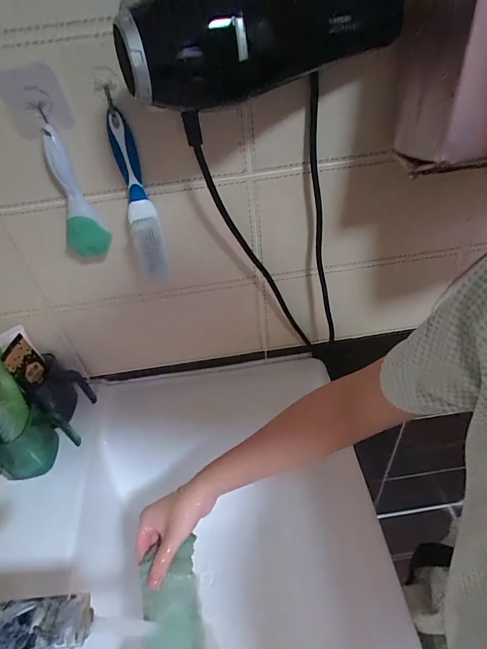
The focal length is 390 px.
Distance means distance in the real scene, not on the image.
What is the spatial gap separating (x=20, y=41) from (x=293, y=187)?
0.298 m

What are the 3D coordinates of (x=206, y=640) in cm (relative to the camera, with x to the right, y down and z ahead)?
(-4.0, 34.2, 42.0)

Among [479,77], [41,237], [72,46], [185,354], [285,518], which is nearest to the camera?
[479,77]

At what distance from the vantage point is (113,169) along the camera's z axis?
1.402 ft

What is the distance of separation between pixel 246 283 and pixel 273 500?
0.315m

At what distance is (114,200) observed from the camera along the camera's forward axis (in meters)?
0.450

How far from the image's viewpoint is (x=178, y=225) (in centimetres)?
49.1

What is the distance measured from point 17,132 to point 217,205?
220 millimetres

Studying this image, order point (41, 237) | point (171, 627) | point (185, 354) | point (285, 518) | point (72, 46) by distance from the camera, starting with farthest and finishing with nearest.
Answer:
point (185, 354) > point (285, 518) > point (41, 237) > point (171, 627) > point (72, 46)

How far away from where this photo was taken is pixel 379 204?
50.3cm

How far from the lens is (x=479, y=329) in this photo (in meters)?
0.248

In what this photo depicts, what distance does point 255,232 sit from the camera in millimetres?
511

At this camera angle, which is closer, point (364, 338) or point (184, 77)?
point (184, 77)

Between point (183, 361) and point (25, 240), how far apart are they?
0.298 m

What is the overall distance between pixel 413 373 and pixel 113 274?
0.391m

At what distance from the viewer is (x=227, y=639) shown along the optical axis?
0.495 metres

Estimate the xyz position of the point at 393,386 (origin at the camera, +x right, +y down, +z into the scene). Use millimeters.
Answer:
(136, 56, 350)

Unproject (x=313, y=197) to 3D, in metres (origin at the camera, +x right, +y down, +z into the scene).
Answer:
(0.086, -0.157, 0.480)

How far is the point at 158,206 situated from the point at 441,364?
35.3cm

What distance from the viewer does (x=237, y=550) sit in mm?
544

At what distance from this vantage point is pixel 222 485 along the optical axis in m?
0.468

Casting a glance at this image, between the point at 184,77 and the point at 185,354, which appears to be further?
the point at 185,354

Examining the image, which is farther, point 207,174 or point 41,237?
point 41,237
